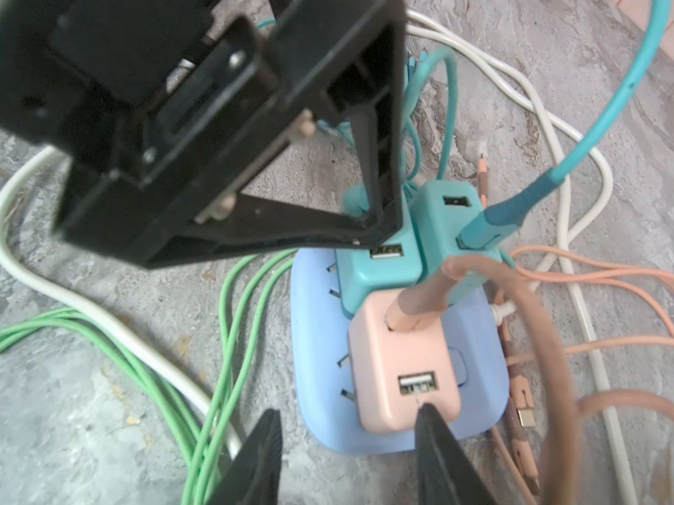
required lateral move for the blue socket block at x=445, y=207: right
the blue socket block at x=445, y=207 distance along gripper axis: 5.1 centimetres
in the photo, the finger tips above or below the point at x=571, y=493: above
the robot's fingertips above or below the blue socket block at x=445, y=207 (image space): below
